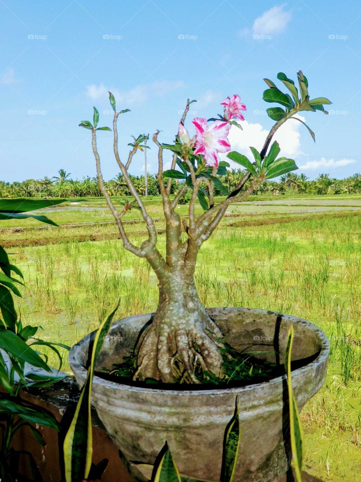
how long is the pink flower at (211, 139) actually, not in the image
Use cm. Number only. 7.6
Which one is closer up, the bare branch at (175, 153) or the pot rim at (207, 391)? pot rim
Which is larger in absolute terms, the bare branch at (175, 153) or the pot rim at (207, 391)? pot rim
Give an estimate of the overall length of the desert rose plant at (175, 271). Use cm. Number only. 52.5
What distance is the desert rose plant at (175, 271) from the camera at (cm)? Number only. 114.1
